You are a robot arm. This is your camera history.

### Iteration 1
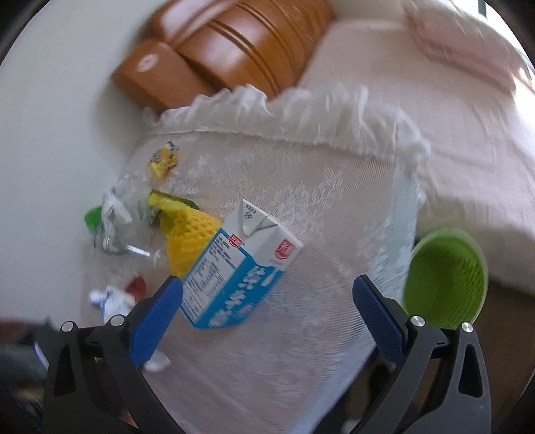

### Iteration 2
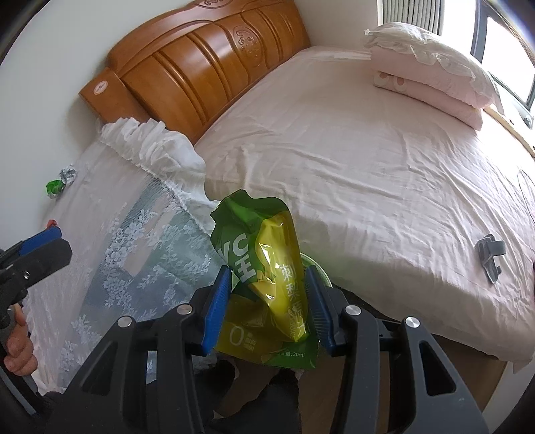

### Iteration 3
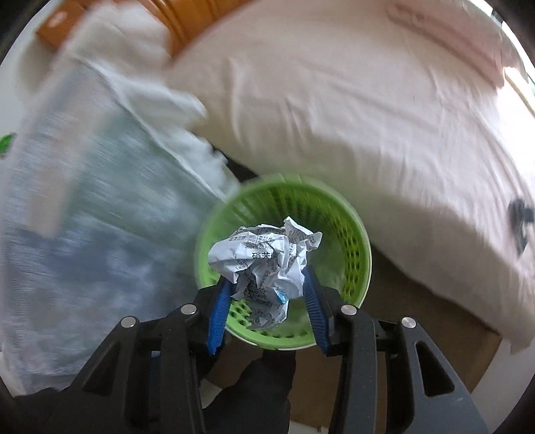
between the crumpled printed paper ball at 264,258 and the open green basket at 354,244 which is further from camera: the open green basket
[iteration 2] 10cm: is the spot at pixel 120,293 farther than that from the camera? yes
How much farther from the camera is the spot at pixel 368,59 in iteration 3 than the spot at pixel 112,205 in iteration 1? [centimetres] 12.8cm
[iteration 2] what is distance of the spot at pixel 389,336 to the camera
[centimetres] 6.2cm
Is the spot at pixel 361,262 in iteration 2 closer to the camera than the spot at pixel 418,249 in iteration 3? no
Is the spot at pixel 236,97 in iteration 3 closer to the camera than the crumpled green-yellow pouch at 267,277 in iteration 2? no
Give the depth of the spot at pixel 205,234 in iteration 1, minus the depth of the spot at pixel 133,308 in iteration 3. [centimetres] -9.6cm
